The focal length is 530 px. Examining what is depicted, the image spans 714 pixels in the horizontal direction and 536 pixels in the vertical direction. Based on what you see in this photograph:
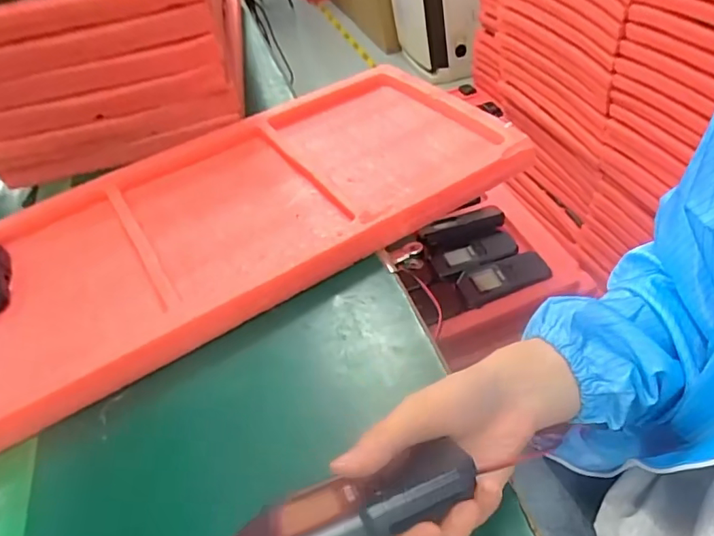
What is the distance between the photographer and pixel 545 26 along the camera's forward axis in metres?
1.261

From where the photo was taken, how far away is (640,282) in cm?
35.2

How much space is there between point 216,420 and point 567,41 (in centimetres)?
115.5

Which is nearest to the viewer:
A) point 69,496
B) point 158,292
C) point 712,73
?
point 69,496

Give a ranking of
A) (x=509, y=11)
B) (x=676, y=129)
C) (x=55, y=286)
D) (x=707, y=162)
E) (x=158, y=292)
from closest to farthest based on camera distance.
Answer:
(x=707, y=162) < (x=158, y=292) < (x=55, y=286) < (x=676, y=129) < (x=509, y=11)

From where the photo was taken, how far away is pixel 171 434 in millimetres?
411

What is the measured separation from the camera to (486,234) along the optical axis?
0.690m

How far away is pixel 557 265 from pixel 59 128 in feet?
3.716

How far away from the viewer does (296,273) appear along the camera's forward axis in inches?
19.07

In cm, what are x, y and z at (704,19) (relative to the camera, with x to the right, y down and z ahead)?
(59.9, -42.5, 88.0)

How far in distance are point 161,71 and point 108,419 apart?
0.419 metres

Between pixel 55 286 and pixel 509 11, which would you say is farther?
pixel 509 11

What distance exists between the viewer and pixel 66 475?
40.6cm

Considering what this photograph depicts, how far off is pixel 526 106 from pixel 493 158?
1.020 m

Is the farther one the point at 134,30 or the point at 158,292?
the point at 134,30

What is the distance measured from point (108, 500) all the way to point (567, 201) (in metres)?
1.271

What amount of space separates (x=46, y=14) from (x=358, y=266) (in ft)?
1.365

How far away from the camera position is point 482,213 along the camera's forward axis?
2.268 feet

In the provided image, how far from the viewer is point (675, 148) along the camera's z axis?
1017 millimetres

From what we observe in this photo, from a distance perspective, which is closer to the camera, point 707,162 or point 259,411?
point 707,162

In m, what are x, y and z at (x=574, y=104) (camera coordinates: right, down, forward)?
(0.518, -0.382, 1.236)

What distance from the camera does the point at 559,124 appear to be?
132.6 centimetres

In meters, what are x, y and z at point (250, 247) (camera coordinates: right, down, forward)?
(-0.097, -0.016, 0.544)
